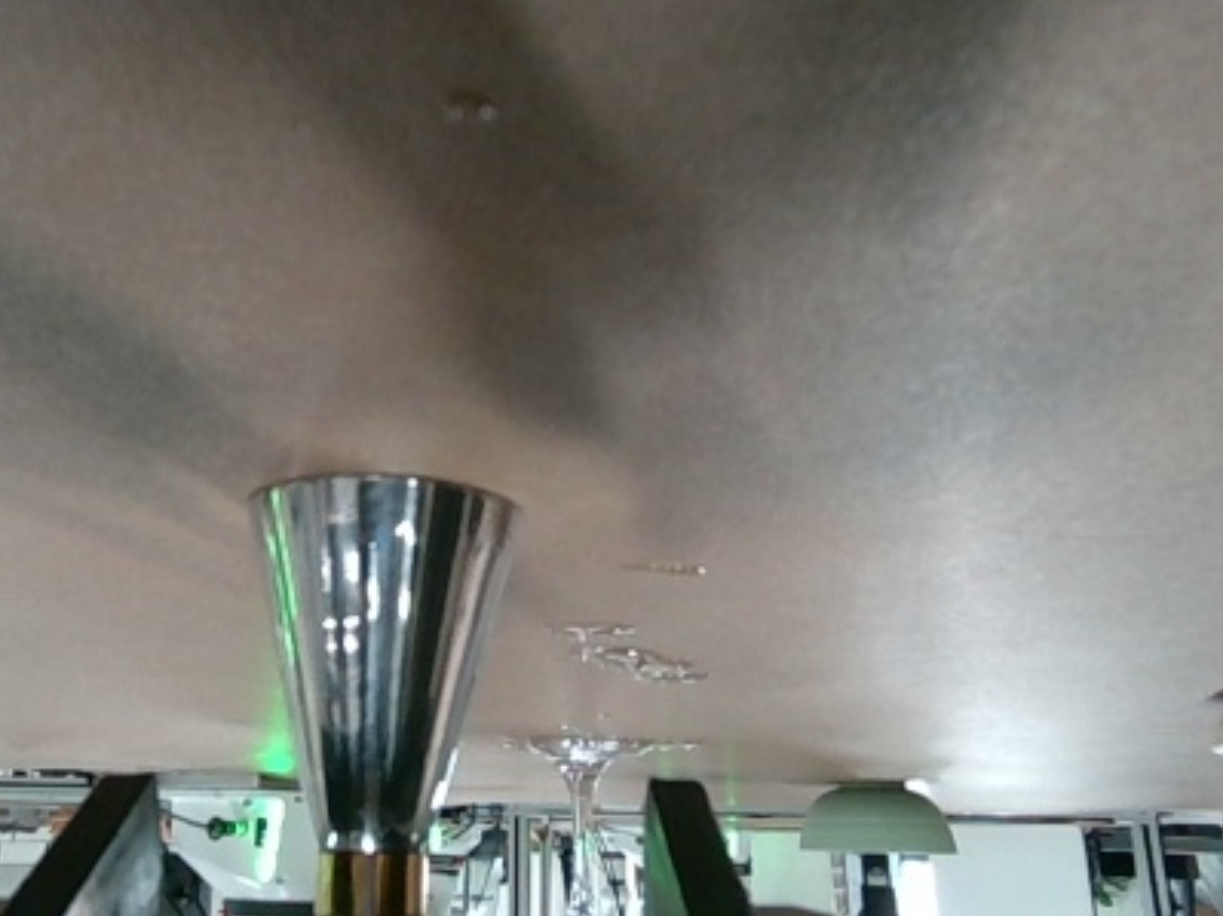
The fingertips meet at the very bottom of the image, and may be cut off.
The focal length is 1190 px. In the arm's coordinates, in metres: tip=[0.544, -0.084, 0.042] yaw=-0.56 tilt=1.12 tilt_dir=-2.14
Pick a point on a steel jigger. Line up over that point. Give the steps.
Steel jigger: pixel (378, 595)
Going straight down, the gripper lands at: (397, 875)
Gap right in the image ≈ -0.003 m
Gap up in the image ≈ 0.012 m
Image right, in the arm's axes = (cos(yaw), sin(yaw)) = (cos(-0.56), sin(-0.56)) = (0.847, -0.531)
Image up, in the arm's axes = (-sin(yaw), cos(yaw)) = (0.531, 0.847)
Move = gap right * image right + gap up * image up = -0.003 * (0.847, -0.531) + 0.012 * (0.531, 0.847) = (0.004, 0.012) m
Goal = tip + move = (0.544, -0.084) + (0.004, 0.012) = (0.548, -0.072) m
Distance to move = sqrt(0.004^2 + 0.012^2) = 0.013 m
Lined up before moving (within 0.02 m)? 0.013 < 0.02, so yes
